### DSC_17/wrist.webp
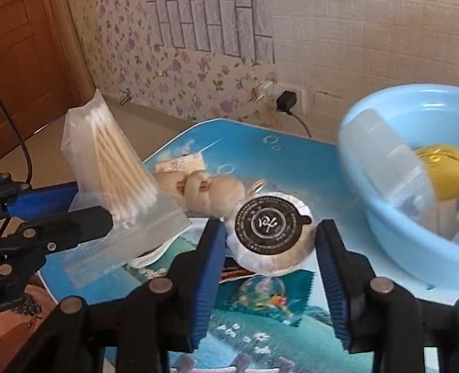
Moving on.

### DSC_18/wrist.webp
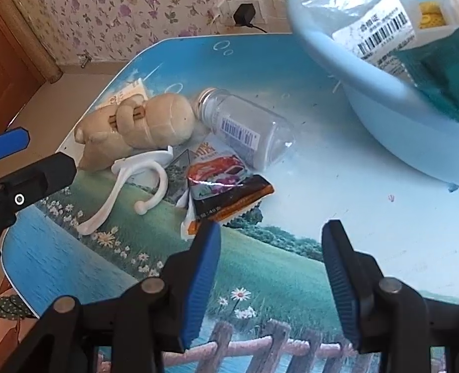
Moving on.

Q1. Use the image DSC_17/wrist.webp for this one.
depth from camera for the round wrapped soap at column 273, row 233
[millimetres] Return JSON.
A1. {"result_mm": 125}

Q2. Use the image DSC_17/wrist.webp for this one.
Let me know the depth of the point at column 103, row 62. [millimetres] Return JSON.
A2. {"result_mm": 1720}

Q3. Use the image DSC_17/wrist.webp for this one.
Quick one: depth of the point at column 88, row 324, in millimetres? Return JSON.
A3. {"result_mm": 72}

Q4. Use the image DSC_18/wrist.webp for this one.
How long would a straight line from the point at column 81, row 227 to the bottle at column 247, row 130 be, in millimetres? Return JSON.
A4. {"result_mm": 154}

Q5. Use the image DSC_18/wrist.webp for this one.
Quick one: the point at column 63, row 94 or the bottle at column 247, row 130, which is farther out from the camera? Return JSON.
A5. {"result": "point at column 63, row 94"}

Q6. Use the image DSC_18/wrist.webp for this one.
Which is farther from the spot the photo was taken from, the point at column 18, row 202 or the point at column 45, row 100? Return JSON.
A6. {"result": "point at column 45, row 100"}

